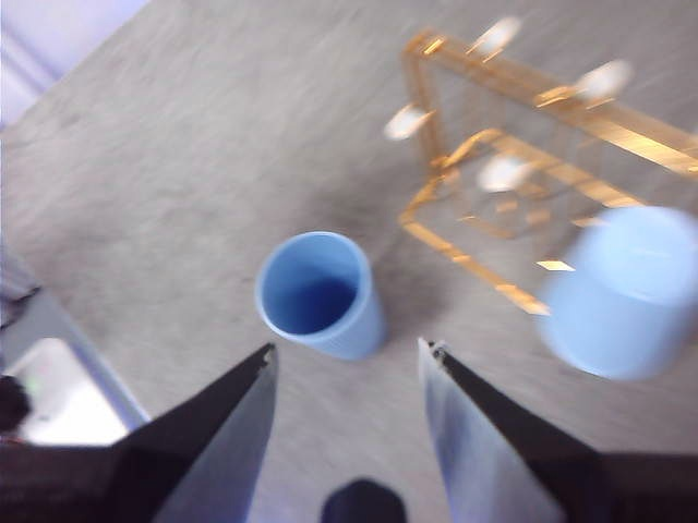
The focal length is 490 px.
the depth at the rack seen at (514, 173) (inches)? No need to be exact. 12 in
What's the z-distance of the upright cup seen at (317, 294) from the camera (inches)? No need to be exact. 16 in
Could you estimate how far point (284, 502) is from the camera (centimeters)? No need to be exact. 39 cm
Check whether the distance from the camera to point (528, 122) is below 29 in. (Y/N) Y
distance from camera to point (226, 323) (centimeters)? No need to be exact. 47 cm
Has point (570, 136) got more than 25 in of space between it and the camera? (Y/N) N
